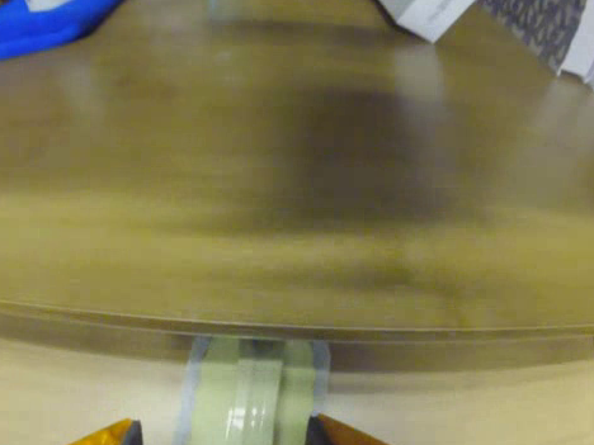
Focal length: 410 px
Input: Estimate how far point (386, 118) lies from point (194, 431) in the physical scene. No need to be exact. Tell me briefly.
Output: About 179 mm apart.
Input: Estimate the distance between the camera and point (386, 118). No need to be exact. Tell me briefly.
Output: Around 166 mm.
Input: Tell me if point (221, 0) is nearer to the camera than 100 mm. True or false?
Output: False.
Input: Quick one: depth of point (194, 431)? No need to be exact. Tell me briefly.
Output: 158 mm, roughly.
